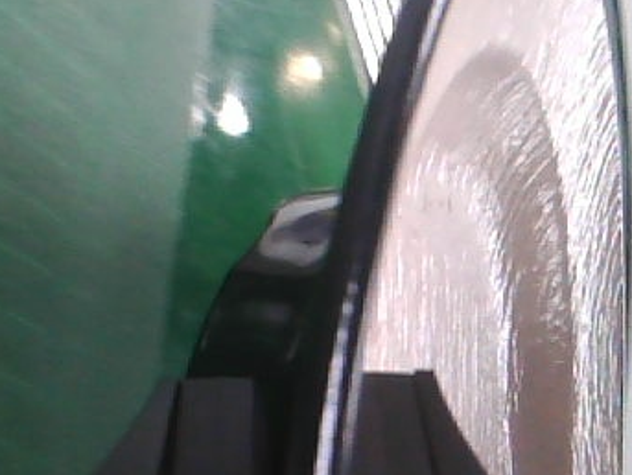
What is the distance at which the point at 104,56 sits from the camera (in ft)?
1.254

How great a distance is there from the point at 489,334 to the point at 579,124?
0.055 meters

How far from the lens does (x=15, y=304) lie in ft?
1.076

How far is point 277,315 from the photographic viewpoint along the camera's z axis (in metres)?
0.126

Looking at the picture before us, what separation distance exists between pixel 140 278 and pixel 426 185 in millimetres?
229

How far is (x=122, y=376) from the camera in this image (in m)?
0.361

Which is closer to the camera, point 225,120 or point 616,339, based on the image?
point 616,339

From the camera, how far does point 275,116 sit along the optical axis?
48.9 cm

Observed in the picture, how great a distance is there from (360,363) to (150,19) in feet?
1.133

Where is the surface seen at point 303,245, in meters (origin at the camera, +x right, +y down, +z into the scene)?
(-0.002, 0.001, 0.143)

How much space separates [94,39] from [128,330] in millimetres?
123

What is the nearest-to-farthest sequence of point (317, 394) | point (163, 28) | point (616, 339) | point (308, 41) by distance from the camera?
point (317, 394)
point (616, 339)
point (163, 28)
point (308, 41)

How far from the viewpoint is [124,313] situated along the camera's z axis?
372 millimetres

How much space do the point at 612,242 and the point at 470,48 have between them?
0.340 ft

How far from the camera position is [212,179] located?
1.432 ft

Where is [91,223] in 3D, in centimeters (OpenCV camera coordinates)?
(-9.0, -0.5, 36.2)

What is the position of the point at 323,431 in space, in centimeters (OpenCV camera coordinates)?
(0.1, 1.8, 8.6)

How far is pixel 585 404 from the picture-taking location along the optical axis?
0.800ft

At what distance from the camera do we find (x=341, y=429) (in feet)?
0.283

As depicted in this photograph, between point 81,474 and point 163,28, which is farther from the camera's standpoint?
point 163,28

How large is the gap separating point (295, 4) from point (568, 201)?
32.3cm

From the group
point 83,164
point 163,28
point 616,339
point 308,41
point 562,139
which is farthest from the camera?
point 308,41
